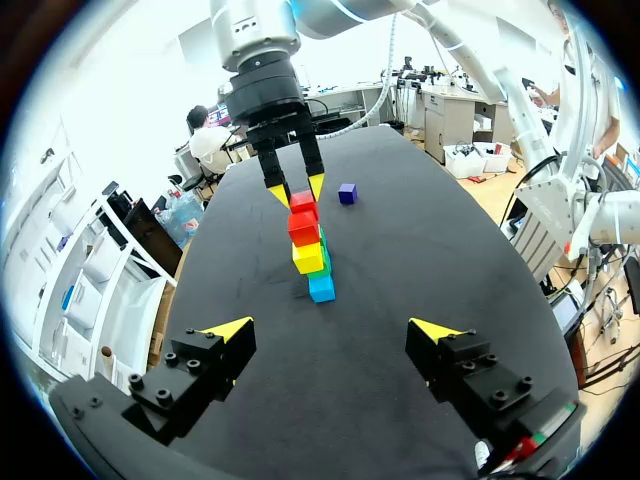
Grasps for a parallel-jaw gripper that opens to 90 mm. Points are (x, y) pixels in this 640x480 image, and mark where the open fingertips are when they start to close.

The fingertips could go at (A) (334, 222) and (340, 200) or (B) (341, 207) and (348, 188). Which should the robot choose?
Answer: B

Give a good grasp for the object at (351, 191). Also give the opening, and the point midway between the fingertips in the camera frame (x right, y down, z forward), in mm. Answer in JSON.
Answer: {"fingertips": [[337, 196], [360, 197]], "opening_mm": 51, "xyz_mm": [41, -101, 440]}

